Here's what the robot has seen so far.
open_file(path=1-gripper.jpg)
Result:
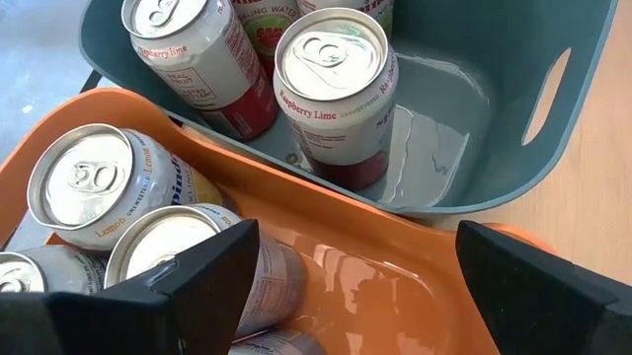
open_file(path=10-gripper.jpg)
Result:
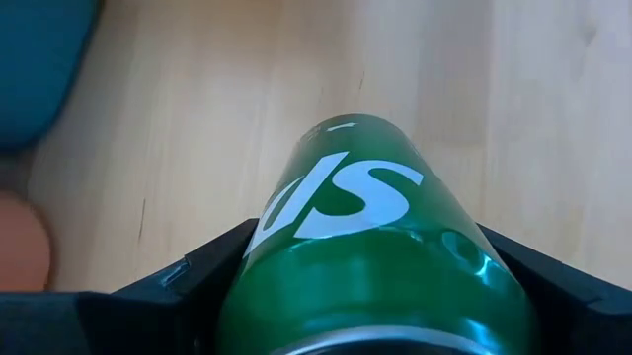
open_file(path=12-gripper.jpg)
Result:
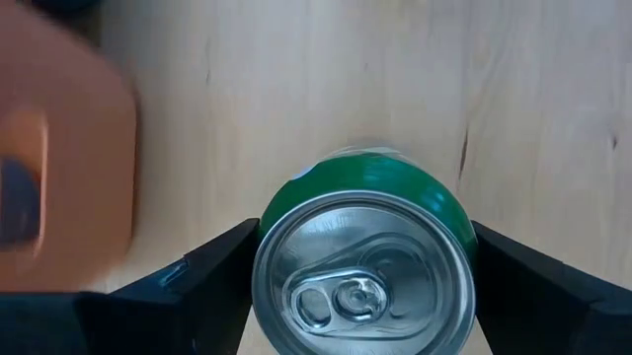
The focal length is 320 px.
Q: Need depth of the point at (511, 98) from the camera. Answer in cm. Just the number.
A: 19.5
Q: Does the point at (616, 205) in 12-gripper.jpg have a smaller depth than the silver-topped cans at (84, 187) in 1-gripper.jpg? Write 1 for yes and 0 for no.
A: 0
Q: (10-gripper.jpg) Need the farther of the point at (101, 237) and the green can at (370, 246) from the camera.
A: point at (101, 237)
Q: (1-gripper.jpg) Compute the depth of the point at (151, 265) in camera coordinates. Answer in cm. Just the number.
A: 13.0
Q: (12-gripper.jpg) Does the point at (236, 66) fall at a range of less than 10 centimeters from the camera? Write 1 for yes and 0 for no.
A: 0
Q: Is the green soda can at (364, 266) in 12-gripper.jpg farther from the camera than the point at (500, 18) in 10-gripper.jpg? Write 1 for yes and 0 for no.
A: 0
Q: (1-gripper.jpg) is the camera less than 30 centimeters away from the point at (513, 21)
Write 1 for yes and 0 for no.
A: 1
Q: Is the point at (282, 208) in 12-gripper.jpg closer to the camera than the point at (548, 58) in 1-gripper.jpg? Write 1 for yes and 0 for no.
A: 1
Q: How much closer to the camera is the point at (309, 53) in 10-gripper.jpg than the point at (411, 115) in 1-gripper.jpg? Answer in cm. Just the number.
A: 5.9
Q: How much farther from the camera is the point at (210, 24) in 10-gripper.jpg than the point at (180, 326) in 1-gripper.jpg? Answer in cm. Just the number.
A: 14.7
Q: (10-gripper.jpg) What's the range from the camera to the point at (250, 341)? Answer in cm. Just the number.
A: 5.6
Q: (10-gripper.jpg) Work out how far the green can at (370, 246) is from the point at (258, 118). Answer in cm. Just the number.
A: 16.1
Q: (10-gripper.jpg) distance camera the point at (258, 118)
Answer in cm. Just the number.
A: 20.2
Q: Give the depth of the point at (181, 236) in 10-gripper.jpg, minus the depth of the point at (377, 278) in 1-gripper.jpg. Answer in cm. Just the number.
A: -3.7
